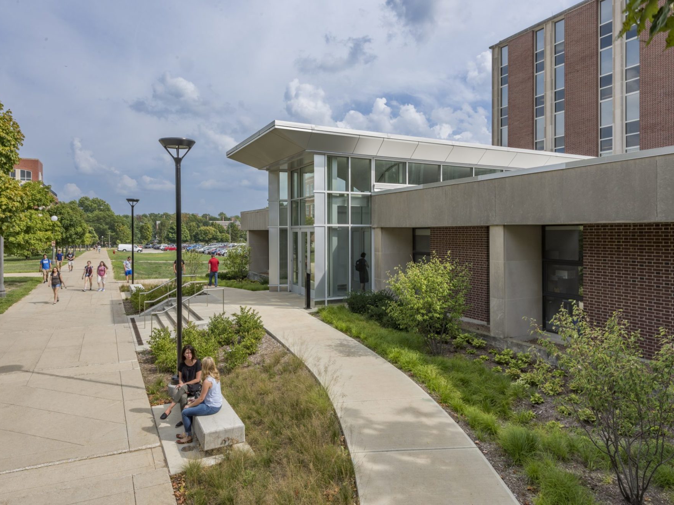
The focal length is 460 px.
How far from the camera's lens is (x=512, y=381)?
28.6 ft

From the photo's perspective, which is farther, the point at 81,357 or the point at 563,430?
the point at 81,357

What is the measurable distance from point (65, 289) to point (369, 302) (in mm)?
18887

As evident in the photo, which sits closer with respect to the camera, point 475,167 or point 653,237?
point 653,237

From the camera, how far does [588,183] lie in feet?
29.4

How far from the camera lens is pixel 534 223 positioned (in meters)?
10.2

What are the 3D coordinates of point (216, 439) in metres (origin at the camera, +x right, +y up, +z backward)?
(-1.64, -2.54, -6.27)

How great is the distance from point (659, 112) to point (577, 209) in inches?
1016

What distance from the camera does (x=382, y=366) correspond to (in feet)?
30.5

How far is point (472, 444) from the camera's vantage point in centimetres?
595

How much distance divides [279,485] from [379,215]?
12.2m

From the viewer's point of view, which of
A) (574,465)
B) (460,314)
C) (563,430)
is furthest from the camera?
(460,314)

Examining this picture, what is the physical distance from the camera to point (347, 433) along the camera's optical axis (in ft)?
20.5

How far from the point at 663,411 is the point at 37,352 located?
12847 millimetres

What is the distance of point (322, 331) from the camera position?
40.8 feet

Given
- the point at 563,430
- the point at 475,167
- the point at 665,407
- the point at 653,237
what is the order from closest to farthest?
the point at 665,407, the point at 563,430, the point at 653,237, the point at 475,167

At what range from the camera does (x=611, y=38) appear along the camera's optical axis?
31698mm

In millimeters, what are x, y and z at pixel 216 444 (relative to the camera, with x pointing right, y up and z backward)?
(-1636, -2610, -6274)

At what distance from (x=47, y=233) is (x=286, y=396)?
91.7ft

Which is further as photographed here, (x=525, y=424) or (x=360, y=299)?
(x=360, y=299)

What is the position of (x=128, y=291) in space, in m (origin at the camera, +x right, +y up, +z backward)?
(-11.03, -2.05, -24.32)

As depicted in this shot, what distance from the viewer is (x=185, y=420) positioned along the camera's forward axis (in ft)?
22.1

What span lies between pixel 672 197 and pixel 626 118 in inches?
1101
